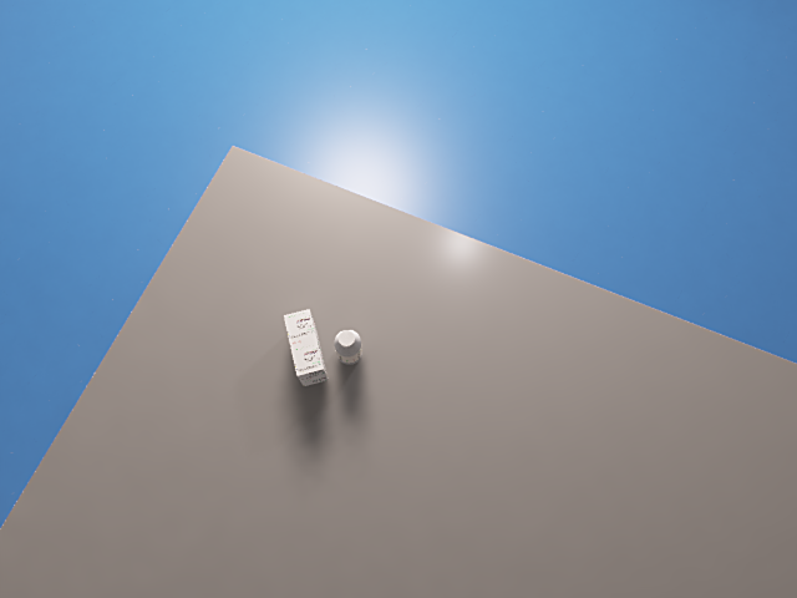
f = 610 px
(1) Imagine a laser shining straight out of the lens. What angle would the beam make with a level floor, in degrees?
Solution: 70
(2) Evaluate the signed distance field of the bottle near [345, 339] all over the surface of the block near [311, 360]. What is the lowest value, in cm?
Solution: 2.8
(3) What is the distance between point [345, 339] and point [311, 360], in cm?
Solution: 7.1
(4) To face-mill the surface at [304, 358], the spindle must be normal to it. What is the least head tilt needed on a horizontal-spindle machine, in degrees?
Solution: 90
